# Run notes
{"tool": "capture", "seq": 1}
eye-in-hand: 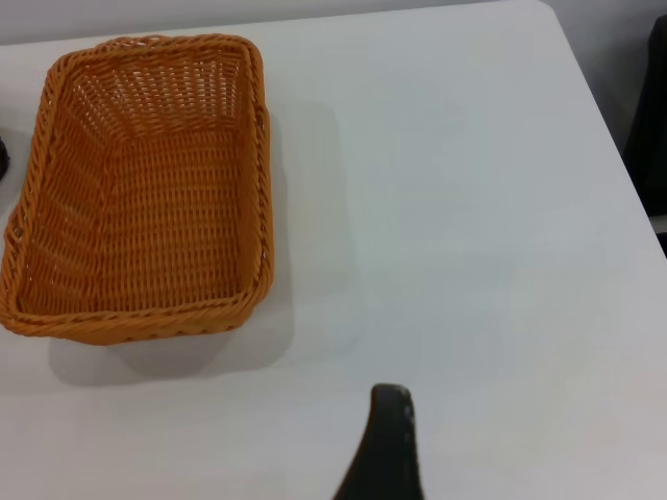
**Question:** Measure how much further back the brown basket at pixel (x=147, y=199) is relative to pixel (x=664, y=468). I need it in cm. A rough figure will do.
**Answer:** 15

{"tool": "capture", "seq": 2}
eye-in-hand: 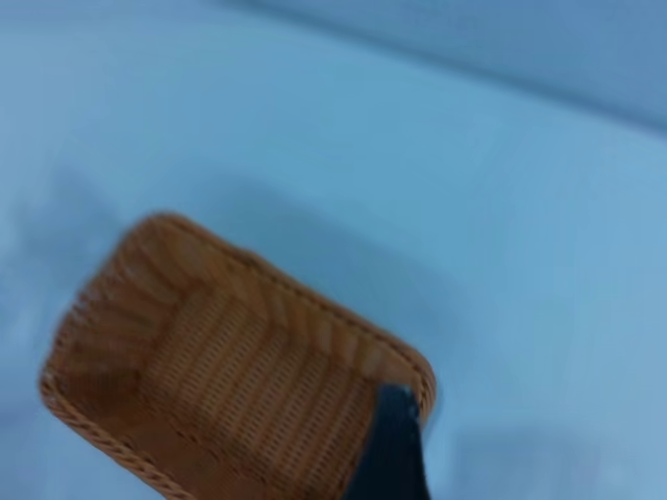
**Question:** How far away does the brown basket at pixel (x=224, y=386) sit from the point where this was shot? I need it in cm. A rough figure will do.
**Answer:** 62

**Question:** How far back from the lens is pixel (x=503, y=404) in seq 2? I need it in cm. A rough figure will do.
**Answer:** 60

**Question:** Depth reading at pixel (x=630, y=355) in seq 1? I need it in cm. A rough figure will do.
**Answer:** 49

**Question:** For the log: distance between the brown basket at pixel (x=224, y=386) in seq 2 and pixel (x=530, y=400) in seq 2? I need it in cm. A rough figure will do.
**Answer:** 29

